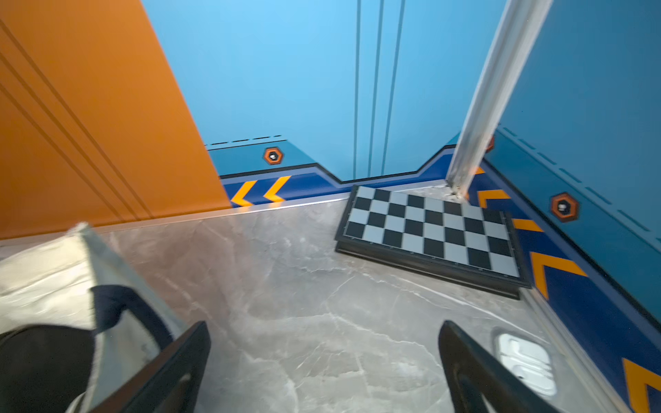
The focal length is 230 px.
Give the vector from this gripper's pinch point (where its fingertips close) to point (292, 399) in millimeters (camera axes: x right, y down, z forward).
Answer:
(-42, 197, 217)

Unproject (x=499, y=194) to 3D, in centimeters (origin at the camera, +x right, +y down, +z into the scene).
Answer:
(38.0, -1.6, 50.0)

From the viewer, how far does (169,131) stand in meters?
0.47

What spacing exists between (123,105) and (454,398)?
58.4cm

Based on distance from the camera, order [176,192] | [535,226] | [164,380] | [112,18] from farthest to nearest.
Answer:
[176,192], [535,226], [112,18], [164,380]

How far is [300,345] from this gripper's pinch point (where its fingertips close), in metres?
0.31

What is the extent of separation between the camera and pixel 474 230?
0.44 metres

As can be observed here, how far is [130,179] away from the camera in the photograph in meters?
0.53

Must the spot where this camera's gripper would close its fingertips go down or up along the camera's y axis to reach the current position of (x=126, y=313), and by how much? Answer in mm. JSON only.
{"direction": "down", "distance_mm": 29}

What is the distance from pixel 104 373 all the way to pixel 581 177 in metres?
0.58

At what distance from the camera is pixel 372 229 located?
45.5 centimetres

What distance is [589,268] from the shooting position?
0.35m

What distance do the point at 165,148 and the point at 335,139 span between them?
14.29 inches

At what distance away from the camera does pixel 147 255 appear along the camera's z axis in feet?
1.63

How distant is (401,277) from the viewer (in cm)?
42.1

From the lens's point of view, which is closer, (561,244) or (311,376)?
(311,376)

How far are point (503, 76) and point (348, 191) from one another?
1.265ft

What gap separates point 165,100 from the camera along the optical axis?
42.8 centimetres

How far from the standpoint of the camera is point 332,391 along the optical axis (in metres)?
0.32

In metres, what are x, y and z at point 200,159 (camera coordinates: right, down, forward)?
(-0.274, -0.088, 0.517)

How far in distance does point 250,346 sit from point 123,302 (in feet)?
0.77

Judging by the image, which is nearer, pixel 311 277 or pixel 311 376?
pixel 311 376

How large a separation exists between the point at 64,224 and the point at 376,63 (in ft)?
2.69

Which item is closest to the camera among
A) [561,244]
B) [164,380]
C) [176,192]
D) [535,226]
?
[164,380]

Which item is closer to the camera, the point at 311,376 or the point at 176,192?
the point at 311,376

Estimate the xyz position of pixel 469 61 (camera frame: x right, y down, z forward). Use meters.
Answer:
(0.286, -0.257, 0.454)

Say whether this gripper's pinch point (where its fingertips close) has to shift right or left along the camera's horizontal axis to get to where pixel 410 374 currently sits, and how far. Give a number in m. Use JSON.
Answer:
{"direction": "right", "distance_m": 0.121}
